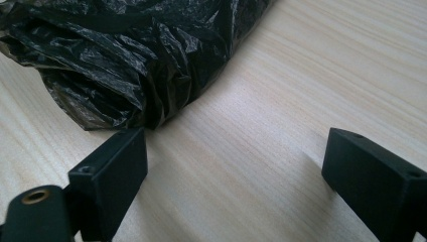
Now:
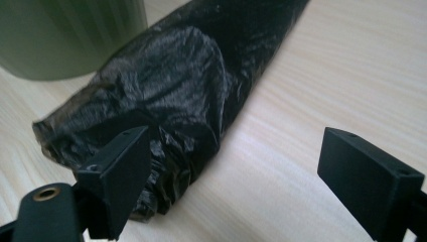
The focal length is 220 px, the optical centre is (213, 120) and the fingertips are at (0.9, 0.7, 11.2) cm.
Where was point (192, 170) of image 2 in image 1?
[194, 79]
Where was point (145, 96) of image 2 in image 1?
[137, 1]
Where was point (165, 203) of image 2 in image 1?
[156, 109]
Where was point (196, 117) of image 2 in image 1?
[201, 23]
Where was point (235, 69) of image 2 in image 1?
out of view
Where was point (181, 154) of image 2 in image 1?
[180, 54]
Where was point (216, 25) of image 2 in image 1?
out of view
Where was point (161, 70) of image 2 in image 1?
out of view
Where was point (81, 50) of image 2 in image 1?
out of view
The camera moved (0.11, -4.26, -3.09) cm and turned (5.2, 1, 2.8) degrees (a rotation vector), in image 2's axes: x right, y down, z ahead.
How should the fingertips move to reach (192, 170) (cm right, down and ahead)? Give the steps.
In image 1: (194, 79)
Lens distortion: small
Without the rotation = (194, 79) rotated by (-5.2, -1, -2.8) degrees = (189, 100)
Disparity in y = 100 - 170 = -70 px
Pixels from centre = 100 - 120 = -20 px
Depth = (focal length * move down - pixels from centre * move ahead) / disparity = (220 * (-4.26) - (-20) * (-3.09)) / (-70) = (-937.2 - 61.8) / (-70) = -999 / (-70) = 14.3 cm
Right of the camera = (x - centre x) * depth / focal length = (192 - 213) * 14.3 / 220 = -1.4 cm
Down from the camera = (y - centre y) * depth / focal length = (170 - 120) * 14.3 / 220 = 3.2 cm
Offset = (right, down, depth) - fingertips = (-1.4, 3.2, 14.3) - (0.9, 0.7, 11.2) = (-2.3, 2.5, 3.1) cm
Between the fingers? no
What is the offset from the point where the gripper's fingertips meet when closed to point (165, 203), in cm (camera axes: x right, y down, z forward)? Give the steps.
In image 1: (156, 109)
Lens distortion: small
Without the rotation = (156, 109) rotated by (-5.2, -1, -2.8) degrees = (152, 132)
Disparity in y = 132 - 203 = -71 px
Pixels from centre = 132 - 120 = 12 px
Depth = (focal length * move down - pixels from centre * move ahead) / disparity = (220 * (-4.26) - 12 * (-3.09)) / (-71) = (-937.2 - (-37.08)) / (-71) = -900.12 / (-71) = 12.7 cm
Right of the camera = (x - centre x) * depth / focal length = (165 - 213) * 12.7 / 220 = -2.8 cm
Down from the camera = (y - centre y) * depth / focal length = (203 - 120) * 12.7 / 220 = 4.8 cm
Offset = (right, down, depth) - fingertips = (-2.8, 4.8, 12.7) - (0.9, 0.7, 11.2) = (-3.7, 4.1, 1.5) cm
Between the fingers? no
